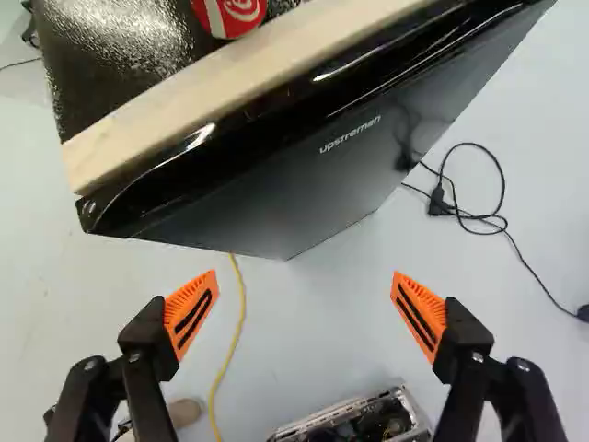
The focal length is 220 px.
What is the depth value of pixel (102, 98)? Roughly is fine.
Answer: About 189 millimetres.
how far is pixel (259, 57) from pixel (257, 123) in real life
Roughly is fine.
Answer: They're about 53 millimetres apart.
Which is the closer of the two, pixel (241, 41) or pixel (263, 421)?
Answer: It looks like pixel (241, 41) is nearer.
Between pixel (83, 279) and pixel (257, 123), which is further from where the shot was taken?
Answer: Looks like pixel (83, 279).
Now determine: pixel (259, 57) or pixel (133, 408), which is farther from the camera?
Answer: Pixel (259, 57) is more distant.
So how far is pixel (263, 421) from pixel (83, 279)? Roughly is fine.
Answer: My estimate is 1019 millimetres.
Let me check the distance from pixel (133, 408) to pixel (102, 98). Roughly is fine.
Answer: Estimated: 240 millimetres.
